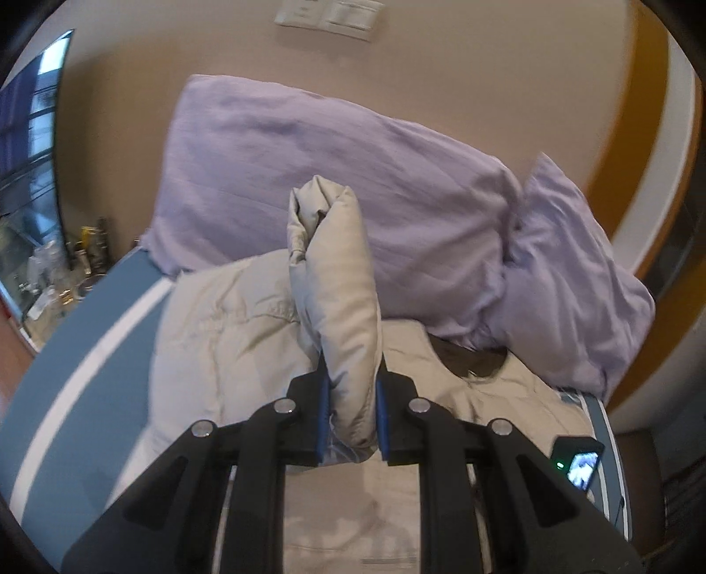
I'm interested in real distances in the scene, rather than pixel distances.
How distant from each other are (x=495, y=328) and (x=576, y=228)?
24.2 centimetres

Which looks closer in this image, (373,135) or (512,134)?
(373,135)

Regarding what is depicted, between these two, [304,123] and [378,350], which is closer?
[378,350]

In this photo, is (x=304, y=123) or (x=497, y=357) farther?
(x=497, y=357)

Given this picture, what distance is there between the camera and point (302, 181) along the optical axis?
0.32 metres

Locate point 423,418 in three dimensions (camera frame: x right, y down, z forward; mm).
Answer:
(21, 37, 69)

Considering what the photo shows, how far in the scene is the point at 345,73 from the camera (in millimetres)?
349

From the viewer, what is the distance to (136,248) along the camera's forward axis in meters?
0.38

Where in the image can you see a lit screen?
(578, 464)

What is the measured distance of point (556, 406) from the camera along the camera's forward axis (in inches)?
13.62

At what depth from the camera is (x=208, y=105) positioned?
0.31 meters

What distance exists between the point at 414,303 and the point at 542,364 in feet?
1.01

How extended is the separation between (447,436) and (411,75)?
19.03 inches

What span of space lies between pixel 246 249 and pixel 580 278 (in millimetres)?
555

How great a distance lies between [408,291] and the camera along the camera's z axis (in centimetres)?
38.0

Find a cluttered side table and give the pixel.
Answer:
[58,283]

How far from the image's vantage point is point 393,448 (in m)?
0.06

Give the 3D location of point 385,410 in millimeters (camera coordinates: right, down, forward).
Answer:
(10, 38, 77)

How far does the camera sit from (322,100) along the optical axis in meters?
0.32
